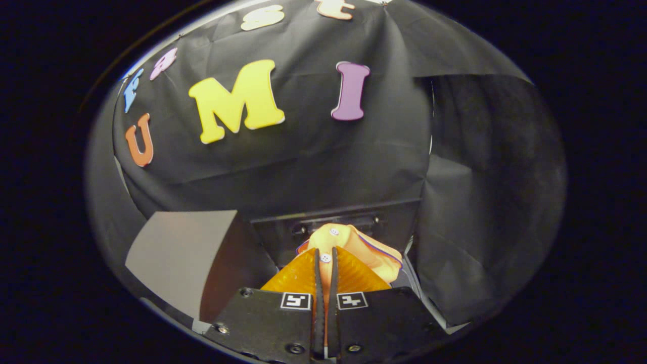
Q: What's the range from the camera to the surface at (323, 116), in inches? Format: JSON
A: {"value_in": 22.1}
Q: Is the surface at (376, 166) farther from the camera than the surface at (210, 108), or is it the other way around? Format: JSON
A: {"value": "surface at (376, 166)"}
Q: How far is the surface at (242, 235) from me, looking through this camera, in inches? Format: JSON
A: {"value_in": 12.7}
Q: I need the actual distance from the surface at (210, 108) to the surface at (323, 116), not the on-screen one. [inches] Format: JSON
A: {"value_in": 17.9}
